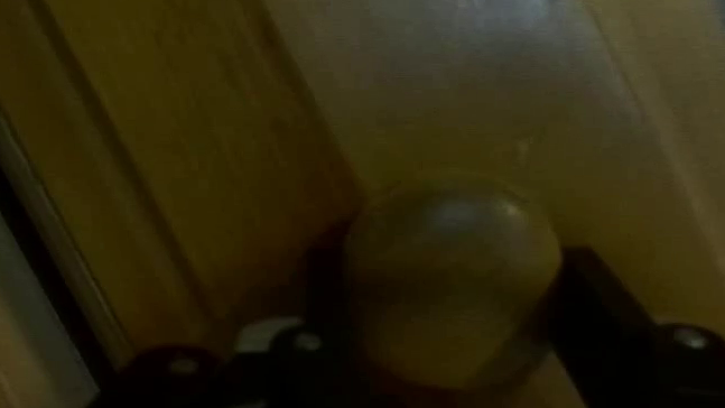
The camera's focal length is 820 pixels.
- which one closer to camera, the round wooden knob seen at (446, 233) or point (718, 348)? Use a full sentence.
- In this photo, of the round wooden knob seen at (446, 233) and point (718, 348), the one closer to the camera is point (718, 348).
- what is distance of point (688, 274) to the camera
Tell me briefly.
- Along the camera's viewing axis, point (688, 274) is 18 cm out.
- Point (21, 372) is it farther from camera than point (335, 10)?
- yes
- Is the separation between point (444, 219) and the camera under 12 cm?
- no
- Work out how far point (651, 212) is from the camera's viewpoint. Use a full sentence.
- In this image, the depth of point (651, 212) is roughly 18 cm.
- In this picture, how far from the camera is point (428, 207)? Tell me briefly.
- Point (428, 207) sits 16 cm from the camera.
